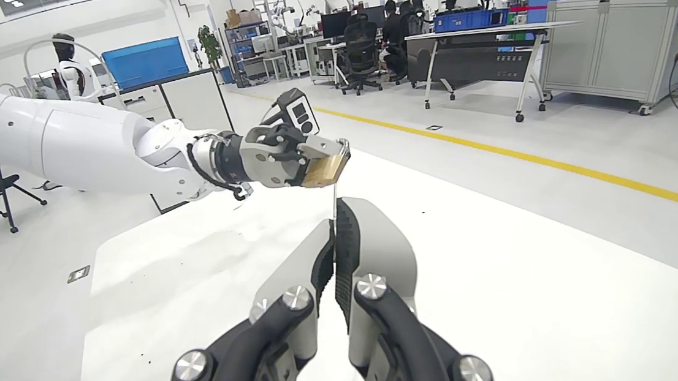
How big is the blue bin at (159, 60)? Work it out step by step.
Actual span ~ 51.4 cm
Edges: (111, 71), (182, 53)
Span in pixels = sqrt((182 - 111)**2 + (71 - 53)**2) = 73 px
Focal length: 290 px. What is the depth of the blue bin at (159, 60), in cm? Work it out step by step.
Distance = focal length * actual span / span in pixels = 290 * 51.4 / 73 = 204.2 cm
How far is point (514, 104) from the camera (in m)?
2.937
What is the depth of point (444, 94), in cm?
381.1
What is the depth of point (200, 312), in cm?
38.3
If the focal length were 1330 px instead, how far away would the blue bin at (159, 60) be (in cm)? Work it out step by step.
Distance = focal length * actual span / span in pixels = 1330 * 51.4 / 73 = 936.5 cm
